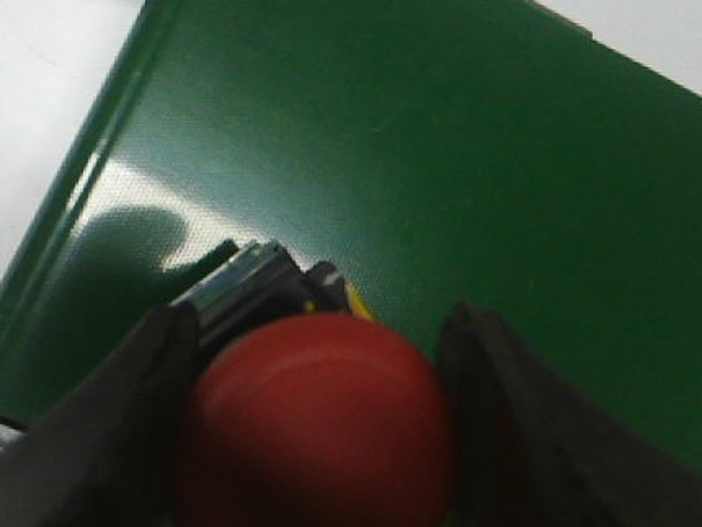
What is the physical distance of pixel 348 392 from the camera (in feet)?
0.359

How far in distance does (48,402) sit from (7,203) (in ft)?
0.290

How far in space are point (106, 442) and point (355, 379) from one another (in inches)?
1.47

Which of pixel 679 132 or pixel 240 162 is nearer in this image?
pixel 240 162

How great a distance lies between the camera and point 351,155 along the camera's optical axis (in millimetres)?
202

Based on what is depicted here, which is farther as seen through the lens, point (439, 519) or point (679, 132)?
point (679, 132)

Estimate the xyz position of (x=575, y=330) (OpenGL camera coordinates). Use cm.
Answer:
(6.0, -1.7, -22.0)

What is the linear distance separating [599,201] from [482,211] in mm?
34

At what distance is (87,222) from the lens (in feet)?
0.610

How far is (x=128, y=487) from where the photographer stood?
0.090m

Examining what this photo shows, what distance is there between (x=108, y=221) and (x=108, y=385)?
0.321ft

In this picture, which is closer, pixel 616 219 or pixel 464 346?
pixel 464 346

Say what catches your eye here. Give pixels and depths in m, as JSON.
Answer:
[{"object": "green conveyor belt", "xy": [531, 217], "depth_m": 0.216}, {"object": "red button", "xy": [315, 457], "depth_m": 0.108}]

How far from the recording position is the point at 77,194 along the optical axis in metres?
0.186

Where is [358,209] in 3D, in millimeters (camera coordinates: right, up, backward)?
(2, 14, -203)

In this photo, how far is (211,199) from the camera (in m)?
0.193

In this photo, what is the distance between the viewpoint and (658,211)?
22.5 cm

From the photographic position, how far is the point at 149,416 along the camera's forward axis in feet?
0.324
